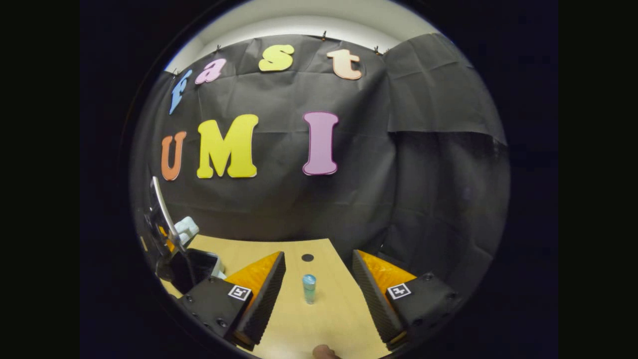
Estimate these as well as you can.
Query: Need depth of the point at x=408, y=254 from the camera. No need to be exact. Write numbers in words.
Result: seventy-eight centimetres
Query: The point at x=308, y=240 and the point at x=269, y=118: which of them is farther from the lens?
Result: the point at x=308, y=240
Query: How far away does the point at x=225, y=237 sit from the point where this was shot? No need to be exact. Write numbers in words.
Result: seventy-four centimetres
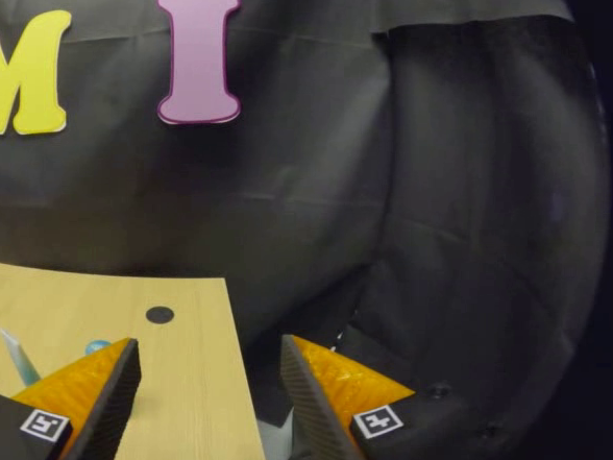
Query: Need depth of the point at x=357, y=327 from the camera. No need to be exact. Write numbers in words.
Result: ninety-six centimetres
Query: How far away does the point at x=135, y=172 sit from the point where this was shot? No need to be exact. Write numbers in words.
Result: sixty-three centimetres
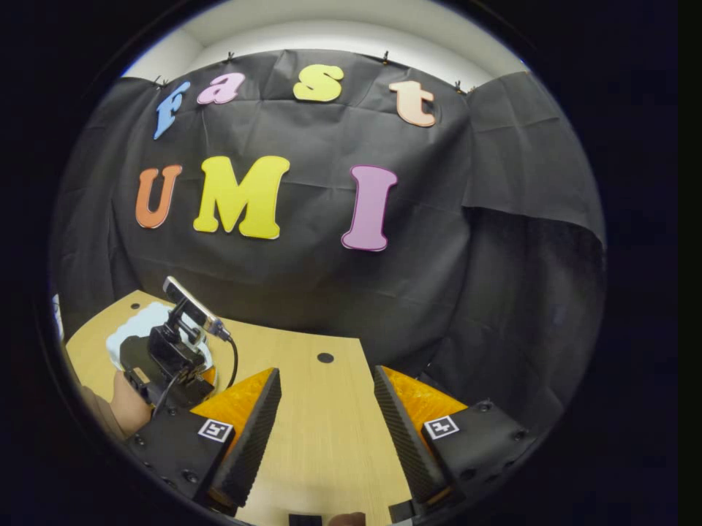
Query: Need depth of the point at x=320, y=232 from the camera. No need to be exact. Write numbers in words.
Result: seventy-seven centimetres
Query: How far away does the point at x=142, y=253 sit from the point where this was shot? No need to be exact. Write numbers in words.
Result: seventy-four centimetres
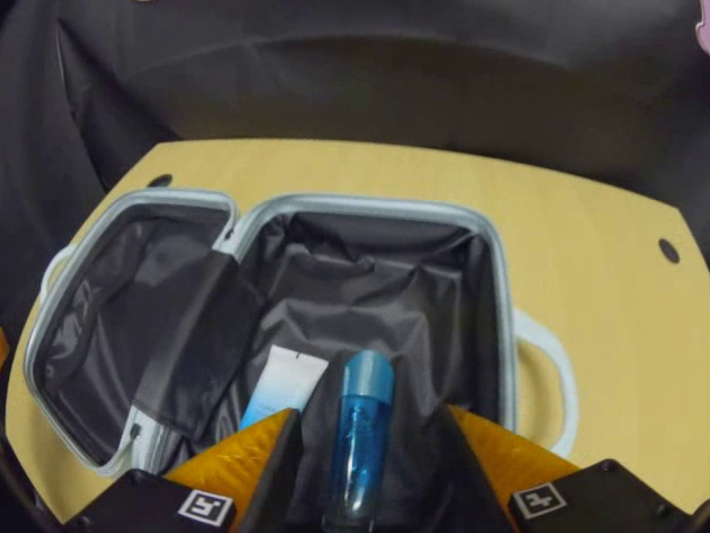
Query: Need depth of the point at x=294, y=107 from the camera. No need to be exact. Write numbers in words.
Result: fifty-five centimetres
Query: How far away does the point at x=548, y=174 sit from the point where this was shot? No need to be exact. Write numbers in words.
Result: fifty-one centimetres
